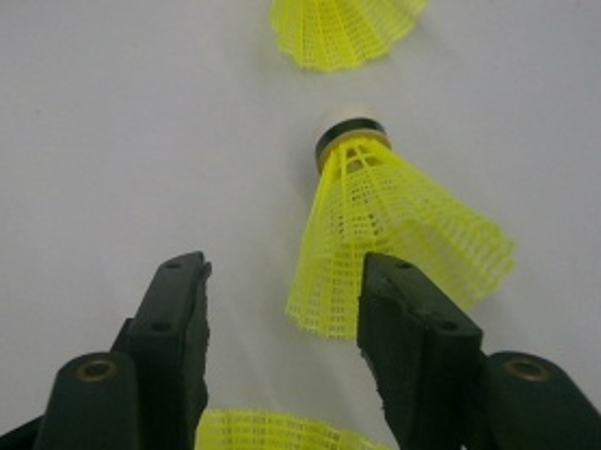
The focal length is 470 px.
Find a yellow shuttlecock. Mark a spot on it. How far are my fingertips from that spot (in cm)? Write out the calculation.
Where the fingertips would meet: at (282, 286), depth ~ 11.2 cm
Yellow shuttlecock: at (336, 33), depth ~ 20.0 cm
Ahead = object depth - fingertip depth = 20.0 - 11.2 = 8.8 cm
Right of the fingertips ~ 3.0 cm
Down from the fingertips ~ -10.3 cm
Total distance = sqrt(ahead**2 + right**2 + down**2) = sqrt(8.8**2 + 3.0**2 + (-10.3)**2) = 13.9 cm
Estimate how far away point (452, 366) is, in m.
0.071
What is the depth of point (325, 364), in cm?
16.2
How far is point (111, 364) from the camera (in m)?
0.070
